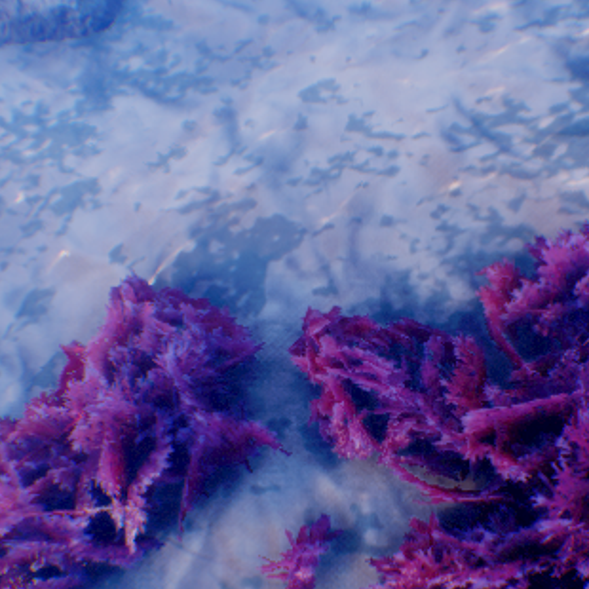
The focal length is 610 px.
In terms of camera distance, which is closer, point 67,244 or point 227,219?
point 227,219

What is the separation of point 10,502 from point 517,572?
288 centimetres

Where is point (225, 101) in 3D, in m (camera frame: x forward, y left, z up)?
(6.58, 0.64, 1.87)

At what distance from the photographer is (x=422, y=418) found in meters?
3.13

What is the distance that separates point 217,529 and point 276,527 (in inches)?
14.6

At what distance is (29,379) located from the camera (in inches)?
193

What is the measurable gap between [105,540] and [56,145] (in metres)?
4.98

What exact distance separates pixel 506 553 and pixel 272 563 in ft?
3.98

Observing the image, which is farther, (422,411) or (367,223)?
(367,223)

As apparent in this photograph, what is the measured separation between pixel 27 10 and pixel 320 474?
22.9 ft

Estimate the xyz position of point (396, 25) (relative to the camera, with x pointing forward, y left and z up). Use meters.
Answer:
(6.39, -1.06, 2.60)

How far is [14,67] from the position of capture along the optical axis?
321 inches

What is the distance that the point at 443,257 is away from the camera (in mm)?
4173

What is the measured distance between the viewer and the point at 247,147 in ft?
19.4

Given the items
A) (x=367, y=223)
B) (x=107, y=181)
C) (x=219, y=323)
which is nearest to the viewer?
(x=219, y=323)

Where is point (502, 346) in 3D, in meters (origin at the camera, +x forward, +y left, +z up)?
(3.16, -1.13, -0.29)

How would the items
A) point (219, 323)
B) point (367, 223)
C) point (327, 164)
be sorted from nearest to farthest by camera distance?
point (219, 323) < point (367, 223) < point (327, 164)

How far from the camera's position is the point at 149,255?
17.7ft

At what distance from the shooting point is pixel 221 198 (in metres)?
5.54

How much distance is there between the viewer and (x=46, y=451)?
4074mm

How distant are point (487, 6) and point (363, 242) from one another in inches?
121

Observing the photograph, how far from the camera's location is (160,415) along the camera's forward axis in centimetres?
366
